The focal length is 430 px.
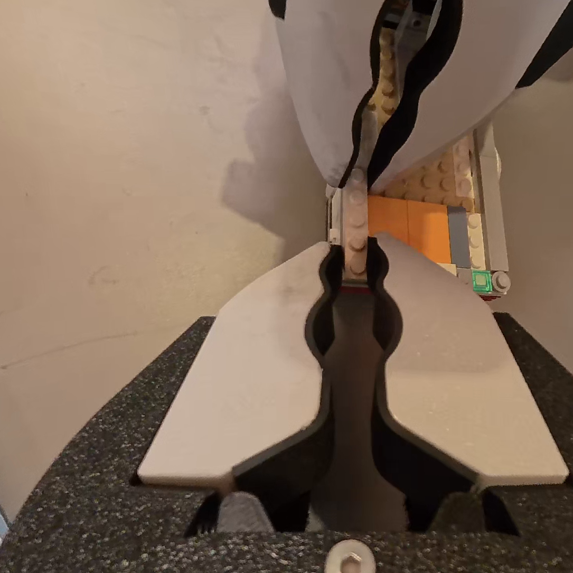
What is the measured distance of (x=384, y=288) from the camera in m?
0.100

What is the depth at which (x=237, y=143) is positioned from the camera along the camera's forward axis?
0.174 meters

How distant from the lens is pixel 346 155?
0.125 metres

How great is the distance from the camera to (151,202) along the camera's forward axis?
163 millimetres

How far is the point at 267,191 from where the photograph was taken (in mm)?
170

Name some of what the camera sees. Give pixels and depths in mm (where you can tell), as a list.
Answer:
- green translucent tile (481, 279)
- beige tabletop (38, 46): 173 mm
- long grey studded plastic strip (355, 216): 137 mm

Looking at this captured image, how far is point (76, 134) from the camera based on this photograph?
0.166m

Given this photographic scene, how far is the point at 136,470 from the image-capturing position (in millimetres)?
69

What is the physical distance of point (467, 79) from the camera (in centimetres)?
10.3

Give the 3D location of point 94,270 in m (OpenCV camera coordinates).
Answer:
(-0.062, -0.006, 0.155)

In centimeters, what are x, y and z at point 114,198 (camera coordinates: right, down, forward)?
(-5.8, -3.2, 16.2)
